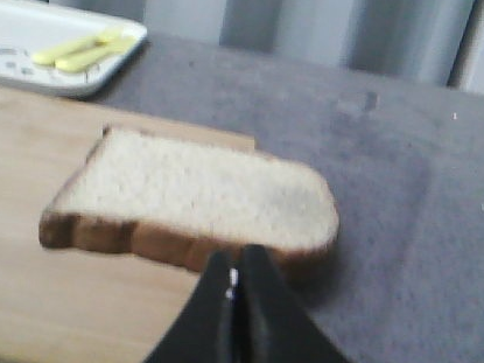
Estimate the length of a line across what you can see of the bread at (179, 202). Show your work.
Physical span ≈ 13.5 cm
Endpoints: (66, 184), (338, 228)
Span in pixels = √((338 − 66)² + (228 − 184)²) = 276 px
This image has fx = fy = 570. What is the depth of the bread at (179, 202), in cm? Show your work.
Depth = focal length × physical span ÷ span in pixels = 570 × 13.5 ÷ 276 = 27.9 cm
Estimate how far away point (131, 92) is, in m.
0.517
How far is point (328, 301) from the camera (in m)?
0.283
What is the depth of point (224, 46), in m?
0.744
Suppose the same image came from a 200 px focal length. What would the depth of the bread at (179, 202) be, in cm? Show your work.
Depth = focal length × physical span ÷ span in pixels = 200 × 13.5 ÷ 276 = 9.8 cm
